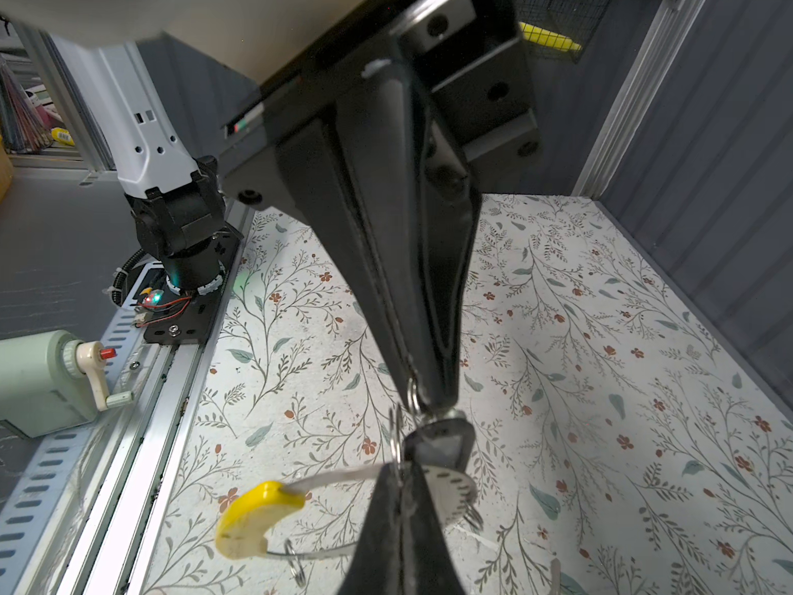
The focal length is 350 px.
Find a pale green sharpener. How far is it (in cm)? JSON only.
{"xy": [30, 380], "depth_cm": 28.5}
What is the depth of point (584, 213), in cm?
73.3
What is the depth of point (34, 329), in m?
0.405
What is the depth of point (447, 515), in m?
0.119
